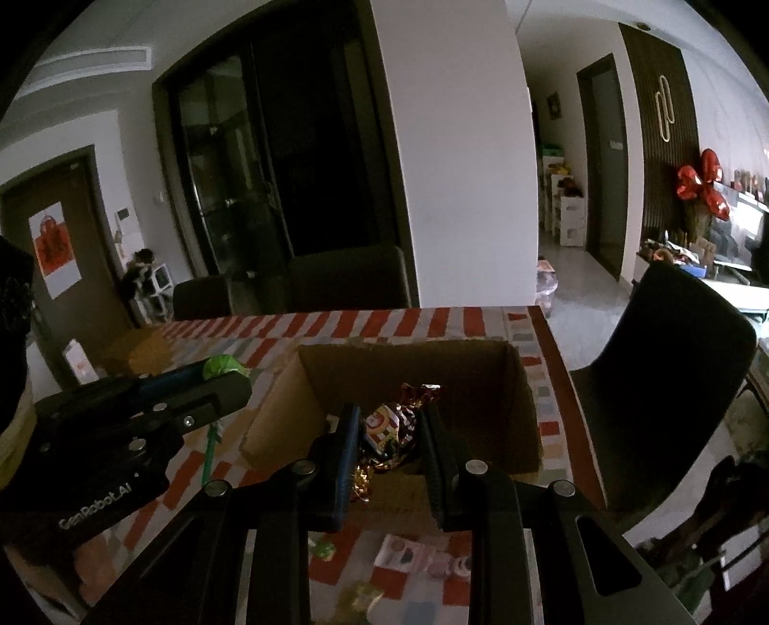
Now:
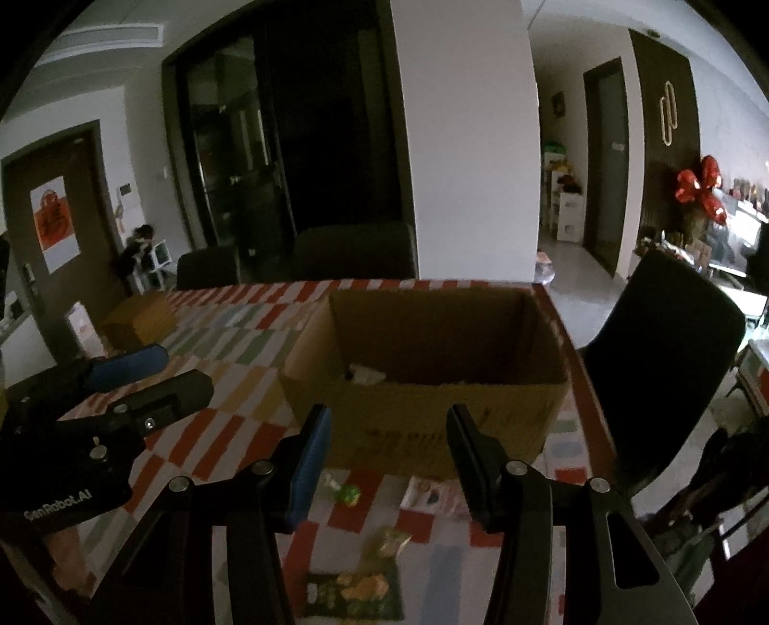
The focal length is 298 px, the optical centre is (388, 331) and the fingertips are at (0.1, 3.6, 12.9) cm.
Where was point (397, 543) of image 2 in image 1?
[368, 599]
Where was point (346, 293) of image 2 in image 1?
[316, 349]
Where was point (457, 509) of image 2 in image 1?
[431, 569]
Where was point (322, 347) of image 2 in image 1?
[292, 408]
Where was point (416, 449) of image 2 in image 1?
[393, 506]
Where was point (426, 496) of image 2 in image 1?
[399, 555]
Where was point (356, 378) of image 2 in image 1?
[333, 429]
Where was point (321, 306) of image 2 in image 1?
[291, 363]
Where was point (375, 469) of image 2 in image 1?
[352, 525]
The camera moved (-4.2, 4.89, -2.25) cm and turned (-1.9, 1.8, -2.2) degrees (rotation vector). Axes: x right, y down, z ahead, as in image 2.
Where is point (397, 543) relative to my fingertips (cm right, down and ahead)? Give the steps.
Same point in image 1: (368, 599)
Lens distortion: too large to triangulate
Estimated depth: about 22.5 cm
Right of the camera: about 0.8 cm
Down from the camera: about 19.7 cm
Offset = (right, down, depth) - fingertips = (0.8, 19.7, 22.5) - (0.1, 3.6, 12.9) = (0.7, 16.1, 9.6) cm
Between the fingers? no
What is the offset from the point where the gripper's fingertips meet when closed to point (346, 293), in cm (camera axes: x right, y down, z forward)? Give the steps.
Same point in image 1: (316, 349)
Lens distortion: small
Corrected for the turn = (316, 349) rotated by (1.9, -1.8, 2.2) degrees = (306, 336)
Shift in y = 336 - 293 = 43 px
Pixels from centre = 336 - 331 = 5 px
Depth = (focal length * move down - pixels from centre * move ahead) / shift = (298 * 4.89 - 5 * (-2.25)) / 43 = (1457.22 - (-11.25)) / 43 = 1468.47 / 43 = 34.2 cm
Right of the camera = (x - centre x) * depth / focal length = (346 - 388) * 34.2 / 298 = -4.8 cm
Down from the camera = (y - centre y) * depth / focal length = (293 - 331) * 34.2 / 298 = -4.4 cm
Offset = (right, down, depth) - fingertips = (-4.8, -4.4, 34.2) - (0.1, 3.6, 12.9) = (-4.9, -8.0, 21.3) cm
Between the fingers? no
